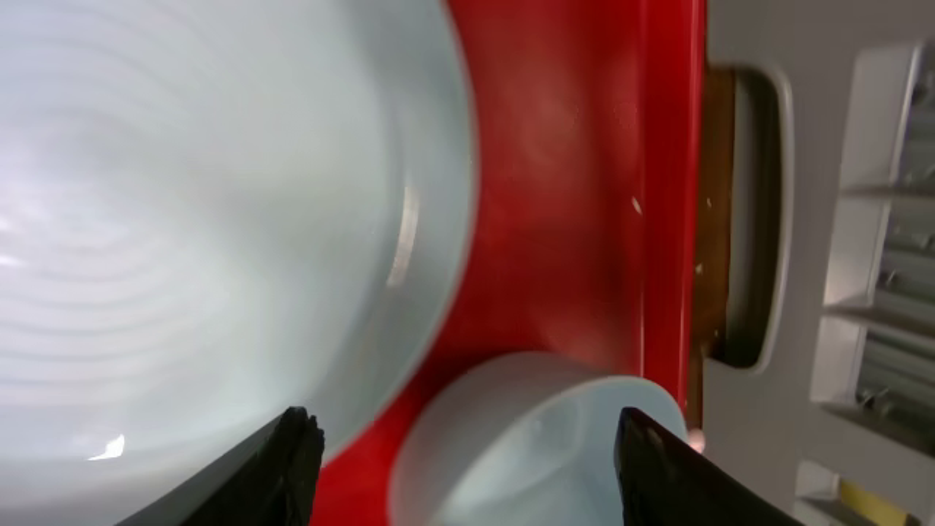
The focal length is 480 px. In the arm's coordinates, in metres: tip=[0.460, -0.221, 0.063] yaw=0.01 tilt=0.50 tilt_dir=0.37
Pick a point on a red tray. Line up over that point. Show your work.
Red tray: at (586, 66)
Spot straight below the gripper: (371, 317)
Offset right in the picture ≈ 0.079 m
Offset up in the picture ≈ 0.079 m
Picture right, in the arm's axes = (cos(yaw), sin(yaw)) = (cos(0.01), sin(0.01)) = (1.000, 0.010)
Picture up, in the arm's axes = (-sin(yaw), cos(yaw)) = (-0.010, 1.000)
Move = offset right · picture right + offset up · picture up = 0.079 · (1.000, 0.010) + 0.079 · (-0.010, 1.000) = (0.078, 0.080) m
Goal = tip + move = (0.460, -0.221) + (0.078, 0.080) = (0.538, -0.141) m
Length of the move = √(0.078² + 0.080²) = 0.112 m
Lined up before moving (within 0.02 m)? 0.112 ≥ 0.02, so no
